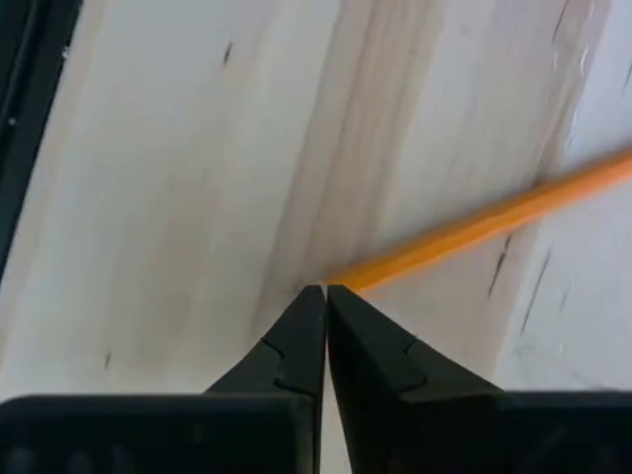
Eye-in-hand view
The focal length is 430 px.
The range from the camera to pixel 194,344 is 11.6 cm.
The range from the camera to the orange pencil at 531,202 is 12.2 cm.
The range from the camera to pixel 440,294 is 12.1 cm.
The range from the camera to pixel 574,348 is 12.4 cm.
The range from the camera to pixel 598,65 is 12.2 cm.
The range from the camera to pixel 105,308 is 11.4 cm.
